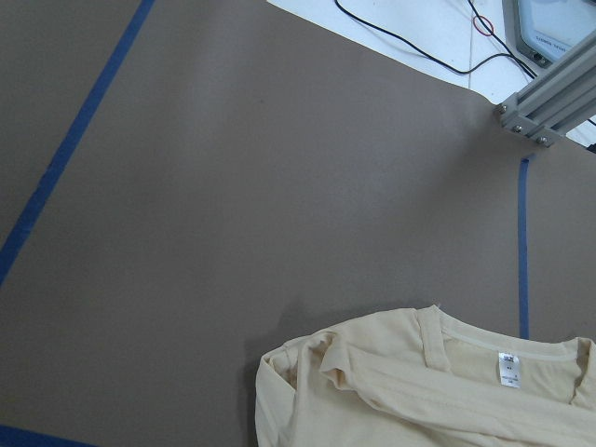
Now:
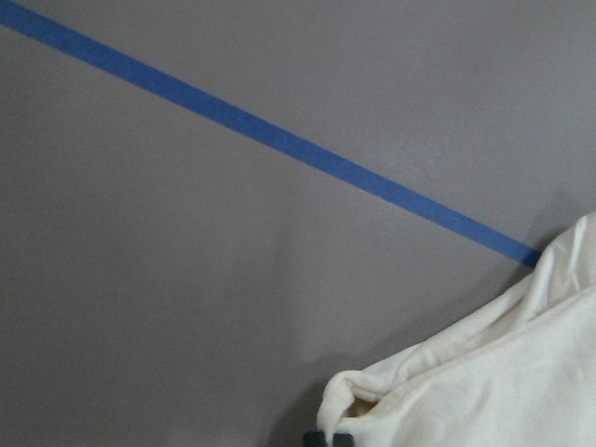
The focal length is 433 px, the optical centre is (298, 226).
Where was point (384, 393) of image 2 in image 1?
out of view
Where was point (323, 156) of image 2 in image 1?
out of view
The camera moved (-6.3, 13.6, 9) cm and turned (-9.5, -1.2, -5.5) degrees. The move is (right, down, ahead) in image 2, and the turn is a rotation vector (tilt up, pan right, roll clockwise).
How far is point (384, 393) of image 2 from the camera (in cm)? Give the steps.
Match in image 1: out of view, so can't triangulate
Depth ~ 18.1 cm
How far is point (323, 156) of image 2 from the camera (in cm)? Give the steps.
Match in image 1: out of view, so can't triangulate
Depth ~ 19.2 cm
